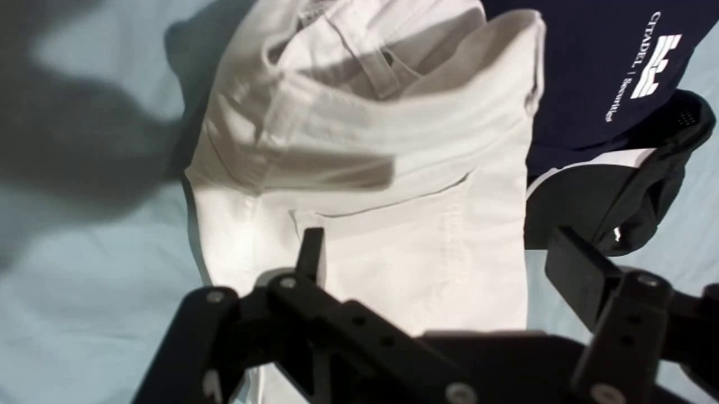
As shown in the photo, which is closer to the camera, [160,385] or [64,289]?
[160,385]

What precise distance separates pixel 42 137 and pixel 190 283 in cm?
12.1

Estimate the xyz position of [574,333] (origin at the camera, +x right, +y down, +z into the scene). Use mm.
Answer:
(290, 178, 562)

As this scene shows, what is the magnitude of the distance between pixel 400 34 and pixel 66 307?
0.826 ft

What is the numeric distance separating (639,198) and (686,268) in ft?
1.295

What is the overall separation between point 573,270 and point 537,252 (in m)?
0.357

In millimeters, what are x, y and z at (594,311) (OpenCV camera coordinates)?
(73, 34, 130)

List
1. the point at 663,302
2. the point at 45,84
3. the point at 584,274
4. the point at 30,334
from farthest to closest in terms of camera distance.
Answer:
the point at 30,334, the point at 45,84, the point at 584,274, the point at 663,302

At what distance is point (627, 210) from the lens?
14.89 inches

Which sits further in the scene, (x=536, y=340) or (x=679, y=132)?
(x=679, y=132)

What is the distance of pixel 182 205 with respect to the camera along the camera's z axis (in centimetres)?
26.2

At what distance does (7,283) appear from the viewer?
0.229m

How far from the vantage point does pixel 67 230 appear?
0.235 m

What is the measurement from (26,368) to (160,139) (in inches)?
6.25

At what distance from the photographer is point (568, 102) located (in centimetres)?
31.1

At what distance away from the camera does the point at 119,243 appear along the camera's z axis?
0.823 ft

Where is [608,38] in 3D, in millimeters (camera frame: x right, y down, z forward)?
(172, -115, 289)

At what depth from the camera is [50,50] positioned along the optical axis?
207 mm

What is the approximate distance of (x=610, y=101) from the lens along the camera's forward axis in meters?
0.326

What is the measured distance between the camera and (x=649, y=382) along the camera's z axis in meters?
0.071

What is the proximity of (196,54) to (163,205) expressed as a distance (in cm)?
9.3

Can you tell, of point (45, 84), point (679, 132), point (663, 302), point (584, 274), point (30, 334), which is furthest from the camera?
point (679, 132)

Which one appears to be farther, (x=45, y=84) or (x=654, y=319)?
(x=45, y=84)
